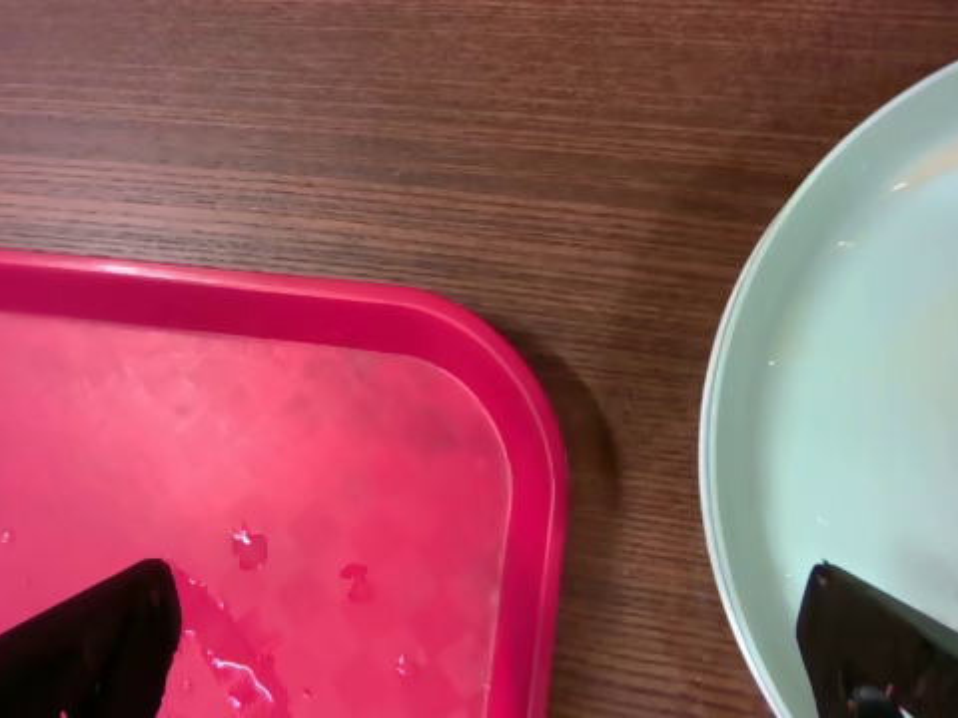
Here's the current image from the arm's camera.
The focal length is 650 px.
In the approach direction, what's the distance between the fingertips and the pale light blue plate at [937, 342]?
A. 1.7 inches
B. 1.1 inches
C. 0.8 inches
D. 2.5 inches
D
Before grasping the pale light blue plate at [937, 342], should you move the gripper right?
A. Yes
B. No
A
